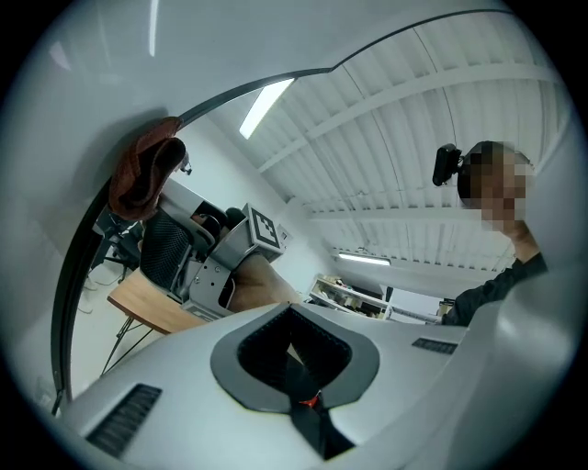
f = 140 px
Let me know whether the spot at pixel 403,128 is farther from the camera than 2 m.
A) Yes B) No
B)
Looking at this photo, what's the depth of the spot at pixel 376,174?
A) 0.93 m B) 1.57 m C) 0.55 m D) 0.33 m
B)
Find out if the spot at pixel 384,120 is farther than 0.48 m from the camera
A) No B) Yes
B)
